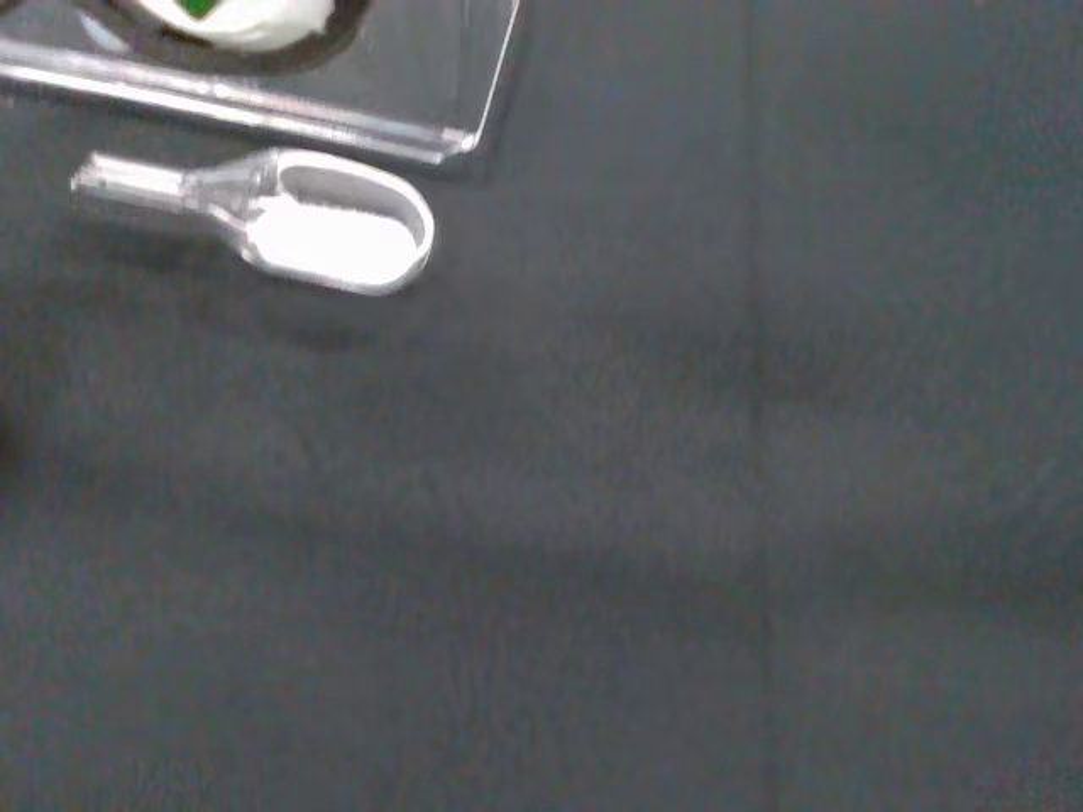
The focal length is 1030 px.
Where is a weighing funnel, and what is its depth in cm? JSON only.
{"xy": [324, 229], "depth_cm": 30.2}
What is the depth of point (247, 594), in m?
0.248
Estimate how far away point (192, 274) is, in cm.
29.6
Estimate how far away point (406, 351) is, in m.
0.292
